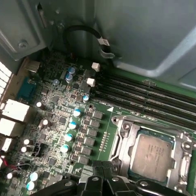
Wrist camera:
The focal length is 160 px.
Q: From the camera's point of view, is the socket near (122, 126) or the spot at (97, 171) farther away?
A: The socket near (122, 126).
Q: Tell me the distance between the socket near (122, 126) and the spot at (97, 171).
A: 6.6 cm.
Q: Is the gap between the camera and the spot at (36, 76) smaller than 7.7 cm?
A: No.
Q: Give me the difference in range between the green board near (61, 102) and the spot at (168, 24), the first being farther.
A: 6.3 cm.
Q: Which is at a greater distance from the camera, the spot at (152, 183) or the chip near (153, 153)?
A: The chip near (153, 153).
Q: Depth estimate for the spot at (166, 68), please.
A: 18.0 cm.
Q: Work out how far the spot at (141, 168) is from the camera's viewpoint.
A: 17.0 cm.
